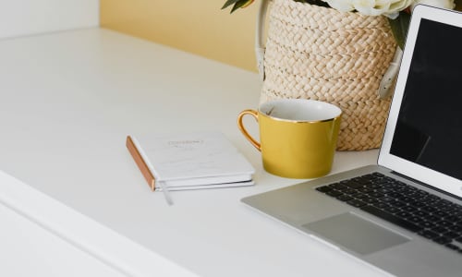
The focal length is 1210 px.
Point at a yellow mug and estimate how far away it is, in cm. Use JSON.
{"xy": [296, 136], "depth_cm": 135.2}
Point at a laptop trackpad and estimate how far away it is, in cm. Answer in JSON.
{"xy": [356, 234], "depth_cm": 123.8}
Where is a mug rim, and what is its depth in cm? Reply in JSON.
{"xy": [299, 120], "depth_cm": 140.9}
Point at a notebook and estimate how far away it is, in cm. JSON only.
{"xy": [189, 161], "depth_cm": 136.5}
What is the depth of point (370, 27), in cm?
140.4
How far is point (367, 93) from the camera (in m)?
1.43
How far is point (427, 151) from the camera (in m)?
1.35
